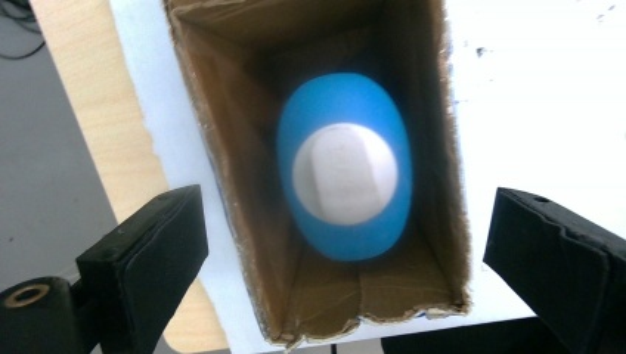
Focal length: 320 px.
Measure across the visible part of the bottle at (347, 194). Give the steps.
Actual span ≈ 7.3 cm
Edge pixels: (335, 73), (354, 260)
Apparent span = sqrt((354 - 335)^2 + (260 - 73)^2) = 188 px
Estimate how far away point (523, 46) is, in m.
0.26
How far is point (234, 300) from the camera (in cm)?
35.0
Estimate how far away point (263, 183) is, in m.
0.18
